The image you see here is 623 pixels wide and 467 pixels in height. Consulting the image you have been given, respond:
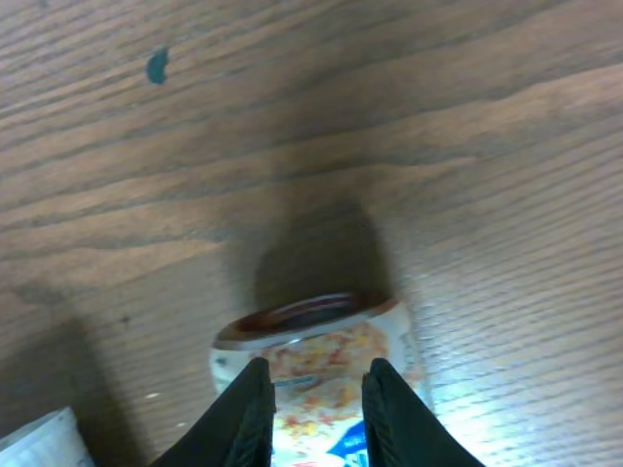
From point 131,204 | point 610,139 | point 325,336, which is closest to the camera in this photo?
point 325,336

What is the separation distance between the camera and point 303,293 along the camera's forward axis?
0.578 ft

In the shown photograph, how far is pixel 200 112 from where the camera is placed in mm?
180

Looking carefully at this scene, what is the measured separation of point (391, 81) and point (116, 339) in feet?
0.531

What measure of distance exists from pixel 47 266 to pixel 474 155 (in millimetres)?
191

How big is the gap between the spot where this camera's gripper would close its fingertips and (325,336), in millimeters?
20

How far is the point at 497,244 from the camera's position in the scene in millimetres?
166

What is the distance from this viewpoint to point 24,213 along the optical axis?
19.1cm

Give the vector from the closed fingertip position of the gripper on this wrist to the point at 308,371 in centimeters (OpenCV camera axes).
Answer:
(0.0, 0.3, 1.7)

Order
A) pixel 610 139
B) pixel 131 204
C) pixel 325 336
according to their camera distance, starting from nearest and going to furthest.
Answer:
pixel 325 336, pixel 610 139, pixel 131 204

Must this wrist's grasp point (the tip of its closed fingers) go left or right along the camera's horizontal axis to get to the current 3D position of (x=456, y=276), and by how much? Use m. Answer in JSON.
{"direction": "right", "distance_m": 0.058}

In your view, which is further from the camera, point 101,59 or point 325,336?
point 101,59

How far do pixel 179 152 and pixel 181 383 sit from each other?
0.100m

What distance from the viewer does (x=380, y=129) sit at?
6.74 inches

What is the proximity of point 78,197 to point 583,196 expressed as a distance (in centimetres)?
21.1

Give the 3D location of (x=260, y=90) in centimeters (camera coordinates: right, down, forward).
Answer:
(-2.2, -6.0, 17.7)

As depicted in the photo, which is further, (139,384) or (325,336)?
(139,384)

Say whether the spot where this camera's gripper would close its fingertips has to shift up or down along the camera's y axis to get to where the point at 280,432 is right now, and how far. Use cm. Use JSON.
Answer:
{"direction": "down", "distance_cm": 1.9}

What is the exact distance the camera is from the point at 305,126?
0.175 metres

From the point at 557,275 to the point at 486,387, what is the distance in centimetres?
5.2

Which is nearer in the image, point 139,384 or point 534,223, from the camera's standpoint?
point 534,223

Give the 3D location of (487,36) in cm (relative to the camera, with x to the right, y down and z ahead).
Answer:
(7.0, -7.8, 16.6)

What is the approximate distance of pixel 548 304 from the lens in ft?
0.539

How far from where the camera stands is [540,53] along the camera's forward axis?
0.163 m

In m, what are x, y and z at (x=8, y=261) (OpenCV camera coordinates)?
(-0.139, 0.013, 0.192)

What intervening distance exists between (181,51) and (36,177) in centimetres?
8.7

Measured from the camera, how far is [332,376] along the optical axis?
0.367ft
